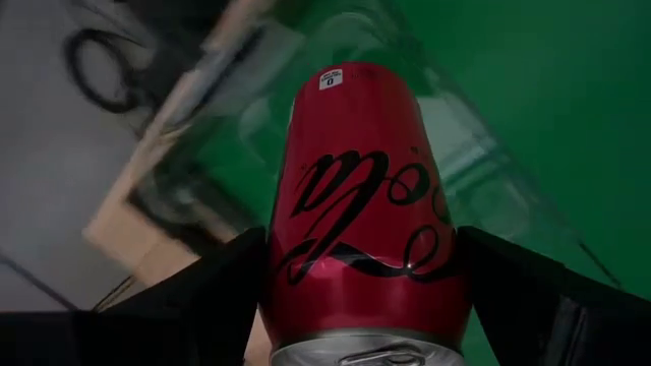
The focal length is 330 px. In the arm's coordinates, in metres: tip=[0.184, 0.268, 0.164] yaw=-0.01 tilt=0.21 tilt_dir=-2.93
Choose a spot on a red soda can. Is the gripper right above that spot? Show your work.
Red soda can: at (355, 203)
Where the gripper would land: (358, 243)
Gap right in the image: about 0.001 m
Gap up in the image: about 0.023 m
Image right, in the arm's axes = (cos(yaw), sin(yaw)) = (cos(-0.01), sin(-0.01)) = (1.000, -0.010)
Image up, in the arm's axes = (-sin(yaw), cos(yaw)) = (0.010, 1.000)
Move = gap right * image right + gap up * image up = 0.001 * (1.000, -0.010) + 0.023 * (0.010, 1.000) = (0.001, 0.023) m
Goal = tip + move = (0.184, 0.268) + (0.001, 0.023) = (0.185, 0.291) m
Distance to move = sqrt(0.001^2 + 0.023^2) = 0.023 m
Lined up (within 0.02 m)? 0.023 >= 0.02, so no
